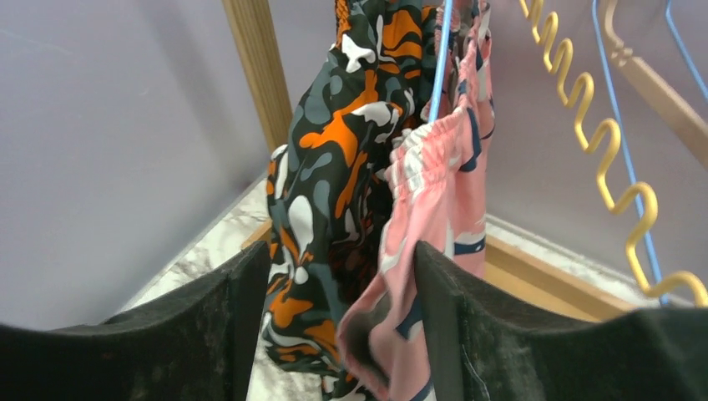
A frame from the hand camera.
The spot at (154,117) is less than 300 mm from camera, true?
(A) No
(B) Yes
A
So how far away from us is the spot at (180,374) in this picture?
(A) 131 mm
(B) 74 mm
B
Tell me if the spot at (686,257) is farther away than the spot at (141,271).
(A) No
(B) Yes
A
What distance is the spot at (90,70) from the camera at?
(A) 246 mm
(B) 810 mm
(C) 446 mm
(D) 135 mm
C
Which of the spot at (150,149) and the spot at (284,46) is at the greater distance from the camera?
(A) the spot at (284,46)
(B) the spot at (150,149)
A
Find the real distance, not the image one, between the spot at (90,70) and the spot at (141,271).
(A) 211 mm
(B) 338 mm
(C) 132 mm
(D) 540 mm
B
